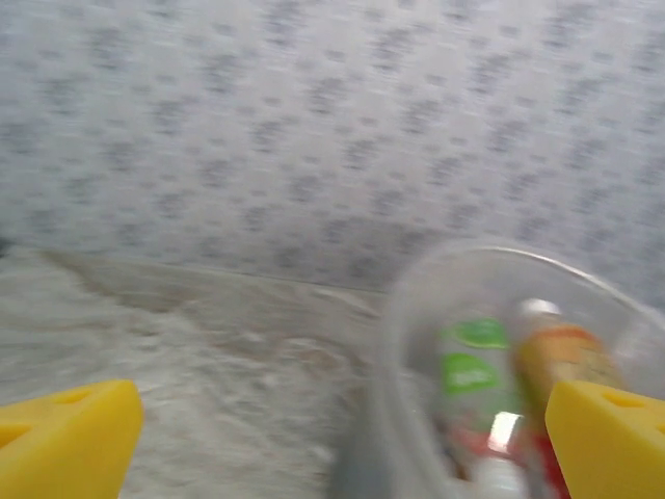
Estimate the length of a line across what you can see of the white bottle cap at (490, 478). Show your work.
Real span ≈ 3.4 cm
Opposite edges: (471, 478), (525, 478)
Span in the image = 525 − 471 = 54 px
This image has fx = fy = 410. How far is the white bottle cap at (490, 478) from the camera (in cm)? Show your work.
Depth = focal length × real span ÷ span in the image = 410 × 3.4 ÷ 54 = 25.8 cm
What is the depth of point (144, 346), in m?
0.51
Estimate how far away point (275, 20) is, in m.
0.41
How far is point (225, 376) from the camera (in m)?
0.50
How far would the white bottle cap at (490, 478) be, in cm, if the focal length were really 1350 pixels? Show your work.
Depth = focal length × real span ÷ span in the image = 1350 × 3.4 ÷ 54 = 85.0 cm
